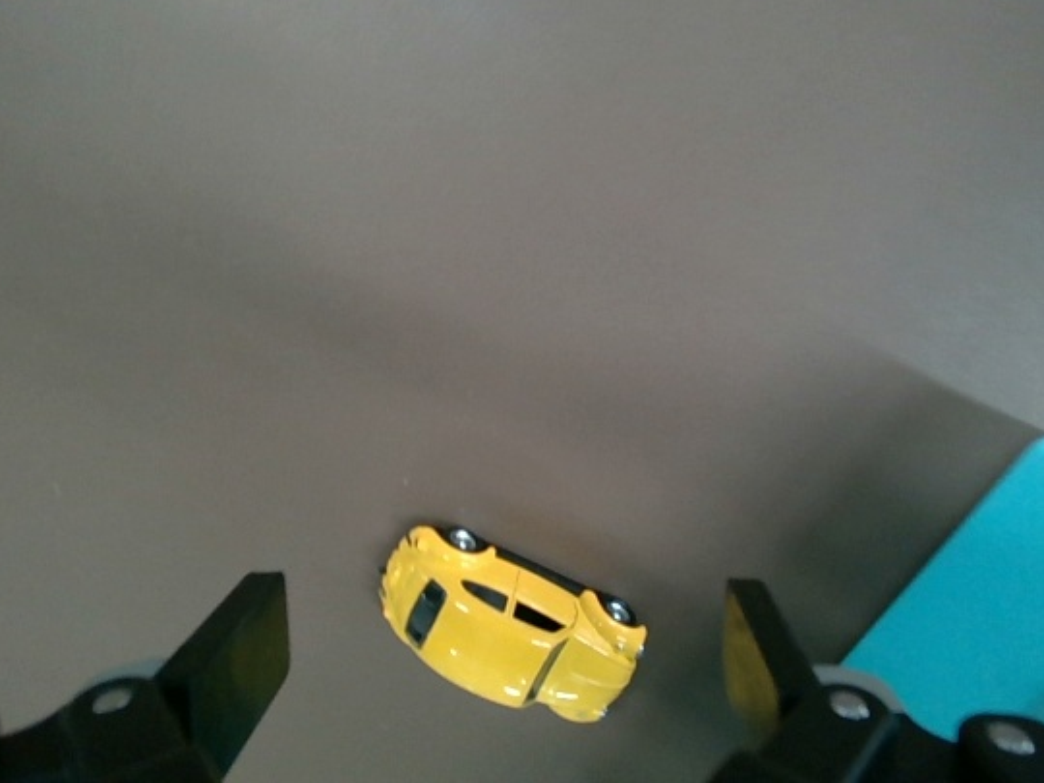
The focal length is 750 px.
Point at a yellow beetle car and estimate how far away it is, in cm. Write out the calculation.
Location: (515, 633)
Endpoints: (382, 571), (627, 682)
Apparent size = sqrt((627 - 382)^2 + (682 - 571)^2) = 269 px
Physical size: about 10.5 cm
Depth = focal length * physical size / apparent size = 750 * 10.5 / 269 = 29.3 cm
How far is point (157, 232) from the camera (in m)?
0.279
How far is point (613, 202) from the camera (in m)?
0.274
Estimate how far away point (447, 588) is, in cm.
27.5
